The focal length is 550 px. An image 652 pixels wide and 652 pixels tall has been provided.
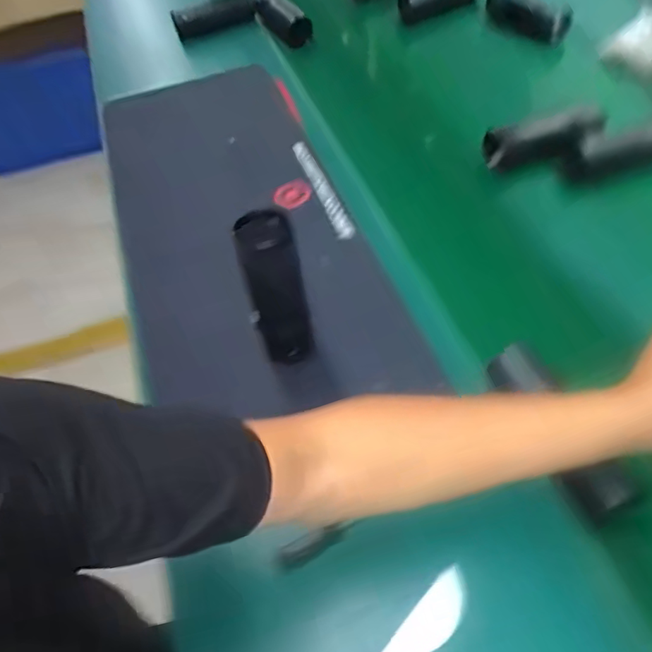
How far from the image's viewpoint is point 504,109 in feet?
4.529

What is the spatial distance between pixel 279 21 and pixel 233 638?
1.048 meters

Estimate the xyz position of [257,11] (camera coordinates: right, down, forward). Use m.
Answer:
(-0.128, -0.589, 1.032)

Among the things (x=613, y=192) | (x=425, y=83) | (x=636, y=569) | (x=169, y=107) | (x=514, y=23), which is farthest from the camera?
(x=425, y=83)

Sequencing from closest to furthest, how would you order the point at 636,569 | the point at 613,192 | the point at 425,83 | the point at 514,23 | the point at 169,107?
the point at 636,569, the point at 613,192, the point at 169,107, the point at 514,23, the point at 425,83

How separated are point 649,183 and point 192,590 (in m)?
0.792

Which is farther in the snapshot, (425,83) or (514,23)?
(425,83)

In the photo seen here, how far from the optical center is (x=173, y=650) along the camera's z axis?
50.0 centimetres

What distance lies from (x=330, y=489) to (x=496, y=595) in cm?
24.2

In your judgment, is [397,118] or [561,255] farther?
[397,118]

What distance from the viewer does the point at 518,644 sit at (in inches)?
18.53

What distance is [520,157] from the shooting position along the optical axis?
0.803 m

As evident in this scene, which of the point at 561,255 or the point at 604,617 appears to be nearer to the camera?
the point at 604,617

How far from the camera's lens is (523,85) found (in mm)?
1306

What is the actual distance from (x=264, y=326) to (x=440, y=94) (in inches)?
42.94

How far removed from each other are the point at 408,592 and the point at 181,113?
853mm

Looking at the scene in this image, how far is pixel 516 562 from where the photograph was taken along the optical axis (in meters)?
0.487

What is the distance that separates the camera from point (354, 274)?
76.2cm

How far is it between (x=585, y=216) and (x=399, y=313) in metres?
0.310

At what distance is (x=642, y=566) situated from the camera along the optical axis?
0.451 meters

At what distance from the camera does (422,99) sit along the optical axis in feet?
4.645

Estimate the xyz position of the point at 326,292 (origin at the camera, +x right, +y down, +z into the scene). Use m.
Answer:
(0.001, -0.048, 0.787)

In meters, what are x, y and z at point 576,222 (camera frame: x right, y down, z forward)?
(0.376, -0.155, 0.824)
